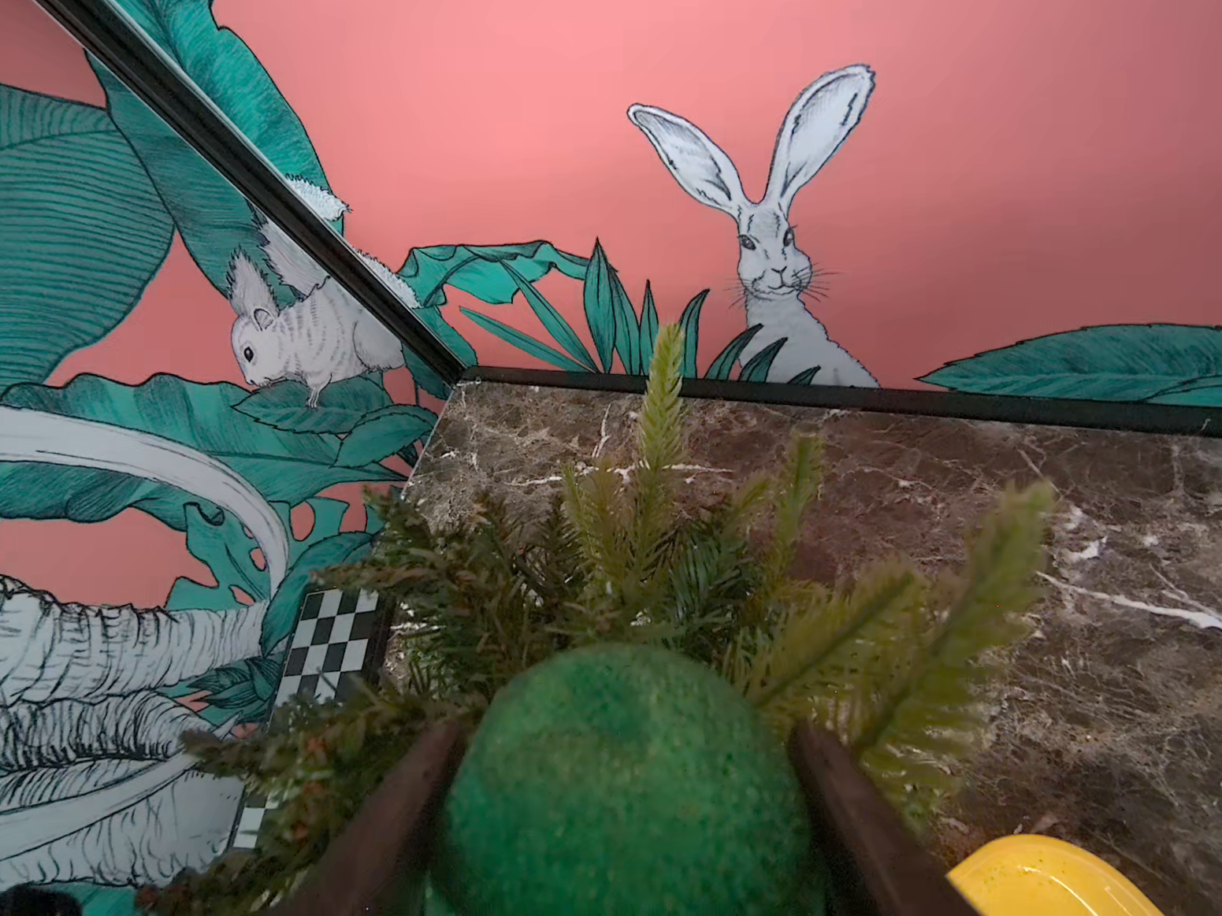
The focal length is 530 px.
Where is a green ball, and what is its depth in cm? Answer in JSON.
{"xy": [625, 795], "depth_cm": 6.5}
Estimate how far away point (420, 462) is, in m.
0.762
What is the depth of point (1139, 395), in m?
0.433
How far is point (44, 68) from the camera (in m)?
0.465
